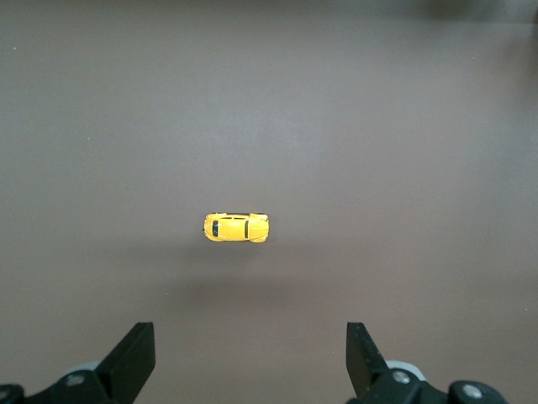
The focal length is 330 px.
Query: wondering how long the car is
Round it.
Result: approx. 11 centimetres
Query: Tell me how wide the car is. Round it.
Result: approx. 4 centimetres
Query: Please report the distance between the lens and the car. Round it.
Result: approx. 52 centimetres
